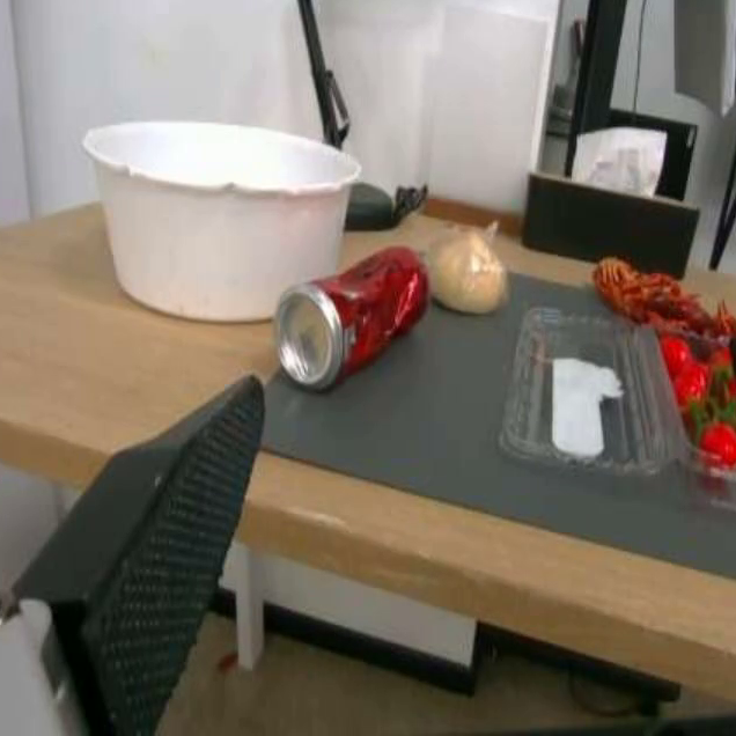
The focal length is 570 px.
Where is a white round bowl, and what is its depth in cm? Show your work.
Location: (225, 213)
Edge pixels: (106, 214), (341, 232)
Size in the image = sqrt((341 - 106)^2 + (232 - 214)^2) = 236 px
True size ≈ 18.3 cm
Depth = focal length * true size / size in the image = 570 * 18.3 / 236 = 44.2 cm
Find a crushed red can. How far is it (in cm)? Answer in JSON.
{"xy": [337, 321], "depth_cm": 36.9}
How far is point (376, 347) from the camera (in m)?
0.428
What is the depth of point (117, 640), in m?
0.072
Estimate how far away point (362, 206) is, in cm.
74.6
